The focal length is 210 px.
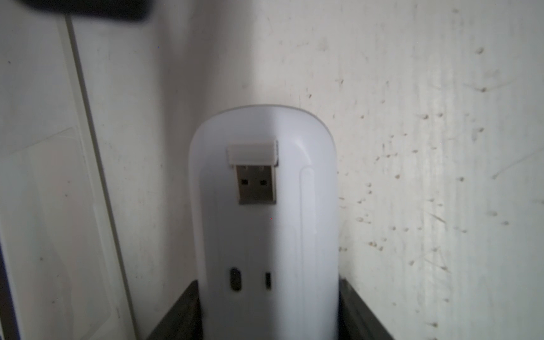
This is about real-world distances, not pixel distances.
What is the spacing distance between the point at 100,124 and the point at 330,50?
0.385 ft

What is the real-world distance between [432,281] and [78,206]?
0.170 meters

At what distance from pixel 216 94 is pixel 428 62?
83mm

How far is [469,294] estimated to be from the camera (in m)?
0.078

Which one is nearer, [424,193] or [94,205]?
[424,193]

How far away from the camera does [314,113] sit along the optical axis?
0.281ft

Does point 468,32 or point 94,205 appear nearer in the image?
point 468,32

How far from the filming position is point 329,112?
0.084m

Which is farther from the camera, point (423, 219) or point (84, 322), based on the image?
point (84, 322)

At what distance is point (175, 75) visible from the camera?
0.099m

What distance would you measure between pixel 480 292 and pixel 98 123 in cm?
18.1

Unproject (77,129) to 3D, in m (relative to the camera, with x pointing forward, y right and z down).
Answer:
(0.112, -0.103, -0.020)

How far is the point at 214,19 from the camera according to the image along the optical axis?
0.303 ft

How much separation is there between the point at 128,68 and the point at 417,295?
0.159 m

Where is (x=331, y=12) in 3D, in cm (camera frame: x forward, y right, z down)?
(8.2, 2.3, -5.7)

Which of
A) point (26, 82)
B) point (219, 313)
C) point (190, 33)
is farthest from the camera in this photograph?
point (26, 82)

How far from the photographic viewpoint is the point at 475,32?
72mm

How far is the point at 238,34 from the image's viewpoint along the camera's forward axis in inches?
3.56

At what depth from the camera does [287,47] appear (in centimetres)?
8.6

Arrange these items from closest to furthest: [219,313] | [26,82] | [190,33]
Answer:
[219,313]
[190,33]
[26,82]

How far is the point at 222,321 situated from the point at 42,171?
13.3cm

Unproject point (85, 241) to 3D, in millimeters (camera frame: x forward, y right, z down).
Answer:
(115, -101, 37)

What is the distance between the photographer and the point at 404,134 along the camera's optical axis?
7.9 centimetres
